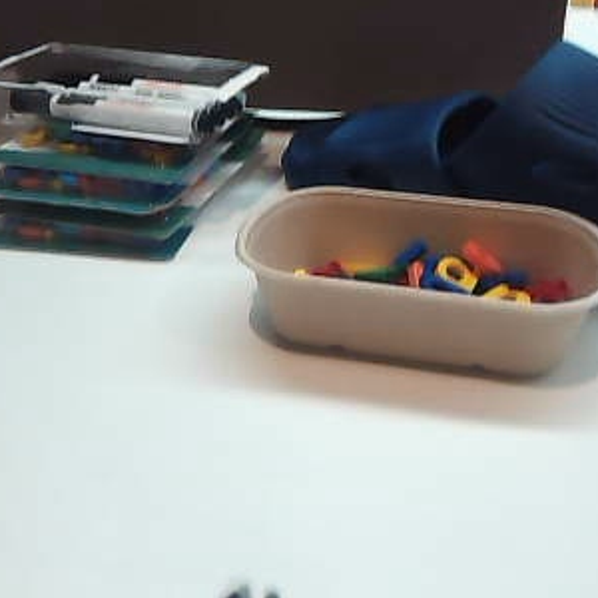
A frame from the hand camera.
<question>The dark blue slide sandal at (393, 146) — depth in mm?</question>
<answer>579 millimetres.</answer>
